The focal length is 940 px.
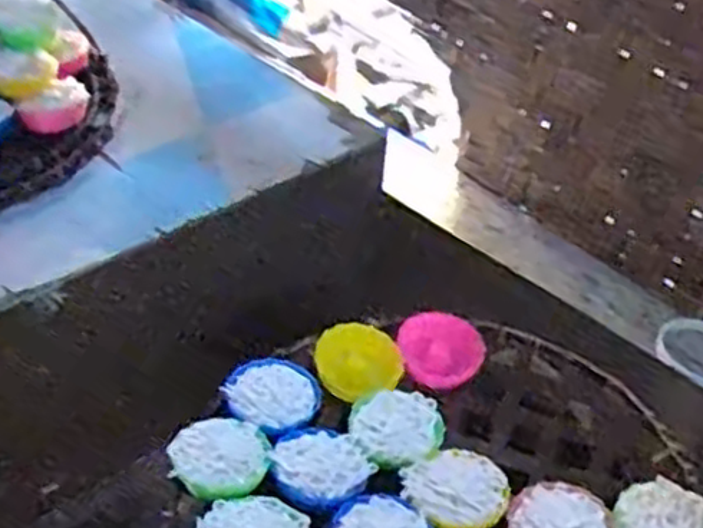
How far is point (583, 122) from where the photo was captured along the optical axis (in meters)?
0.980

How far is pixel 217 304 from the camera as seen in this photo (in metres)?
0.813

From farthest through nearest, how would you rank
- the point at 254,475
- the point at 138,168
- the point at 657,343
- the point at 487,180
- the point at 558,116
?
the point at 487,180
the point at 558,116
the point at 657,343
the point at 138,168
the point at 254,475

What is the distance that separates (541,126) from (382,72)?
0.327 meters

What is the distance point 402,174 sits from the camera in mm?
1077

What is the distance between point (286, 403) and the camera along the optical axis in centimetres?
61.9

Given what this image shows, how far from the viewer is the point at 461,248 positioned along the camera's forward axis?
0.913 m

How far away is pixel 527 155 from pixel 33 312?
581 millimetres

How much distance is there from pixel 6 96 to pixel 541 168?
1.826 feet

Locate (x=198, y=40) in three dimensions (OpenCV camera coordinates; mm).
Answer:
(-160, -231, 1004)

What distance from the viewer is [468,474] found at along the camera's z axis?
22.90 inches

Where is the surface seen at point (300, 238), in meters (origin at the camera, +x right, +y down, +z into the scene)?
(-0.045, -0.021, 0.837)

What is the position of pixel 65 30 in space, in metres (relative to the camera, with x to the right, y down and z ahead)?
(-0.259, -0.209, 0.864)

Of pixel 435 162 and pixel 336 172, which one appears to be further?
pixel 435 162

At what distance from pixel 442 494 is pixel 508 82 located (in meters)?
0.581

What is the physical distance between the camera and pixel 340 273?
869 mm

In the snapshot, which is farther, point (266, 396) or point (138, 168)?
point (138, 168)

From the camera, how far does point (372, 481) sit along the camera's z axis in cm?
58.3

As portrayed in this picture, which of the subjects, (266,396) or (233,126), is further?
(233,126)

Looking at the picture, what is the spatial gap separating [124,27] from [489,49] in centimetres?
38.4

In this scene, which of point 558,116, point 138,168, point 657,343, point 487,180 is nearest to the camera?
point 138,168

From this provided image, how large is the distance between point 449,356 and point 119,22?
520 mm

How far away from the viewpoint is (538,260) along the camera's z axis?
99.1 centimetres
